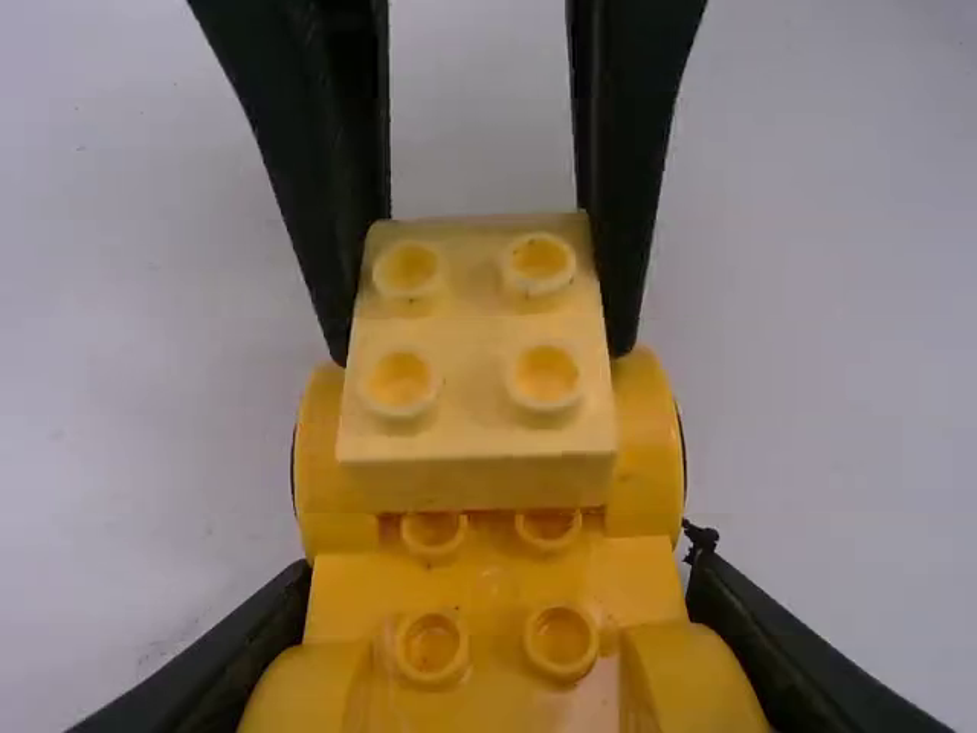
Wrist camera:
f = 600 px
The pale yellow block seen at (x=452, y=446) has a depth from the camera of 6.6 centimeters.
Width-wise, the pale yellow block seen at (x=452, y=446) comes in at 3.1 centimeters.
